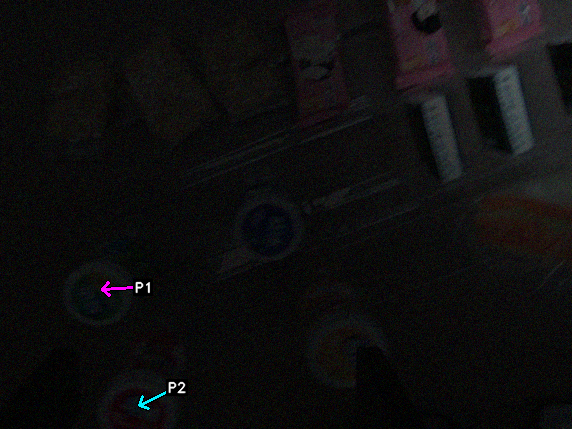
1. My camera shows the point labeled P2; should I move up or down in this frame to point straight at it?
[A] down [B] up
A
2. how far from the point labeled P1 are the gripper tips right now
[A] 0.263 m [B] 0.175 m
A
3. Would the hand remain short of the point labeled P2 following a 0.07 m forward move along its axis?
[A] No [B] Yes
B
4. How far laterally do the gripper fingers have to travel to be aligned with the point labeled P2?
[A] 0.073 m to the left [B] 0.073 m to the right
A
